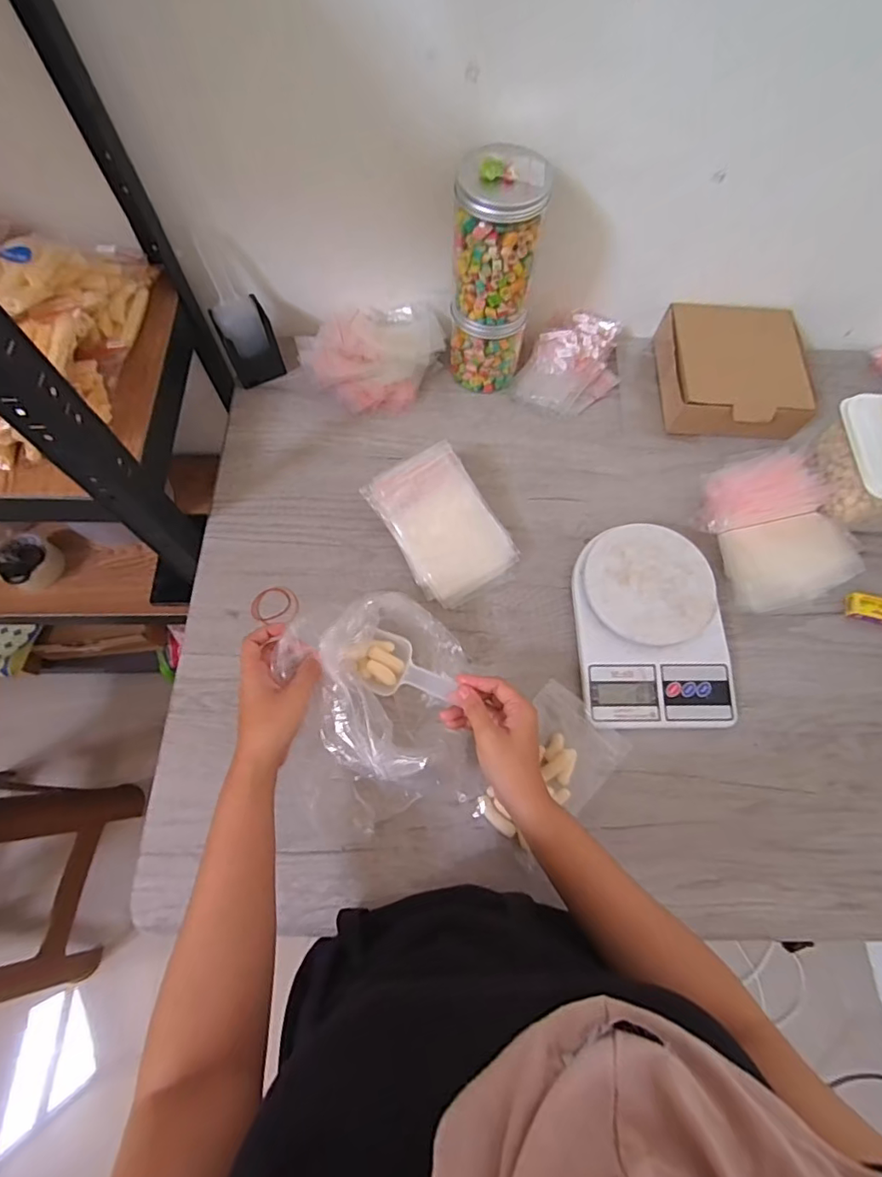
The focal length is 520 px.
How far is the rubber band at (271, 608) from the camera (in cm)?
56.4
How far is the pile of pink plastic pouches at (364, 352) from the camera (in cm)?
66.2
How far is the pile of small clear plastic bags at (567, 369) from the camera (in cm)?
66.5
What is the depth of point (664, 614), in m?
0.528
